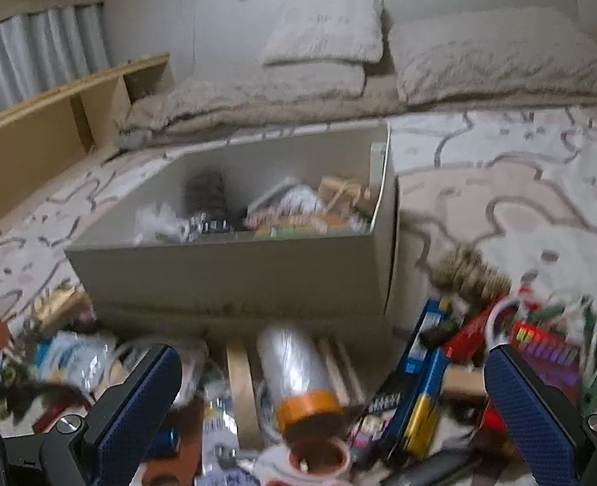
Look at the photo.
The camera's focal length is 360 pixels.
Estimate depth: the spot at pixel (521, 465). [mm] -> 152 millimetres
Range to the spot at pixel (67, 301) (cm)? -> 37.0 centimetres
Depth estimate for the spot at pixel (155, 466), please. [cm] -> 20.8 centimetres
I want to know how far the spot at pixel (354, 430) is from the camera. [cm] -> 20.7 centimetres
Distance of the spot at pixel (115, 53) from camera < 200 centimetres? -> yes
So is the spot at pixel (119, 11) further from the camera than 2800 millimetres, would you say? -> no
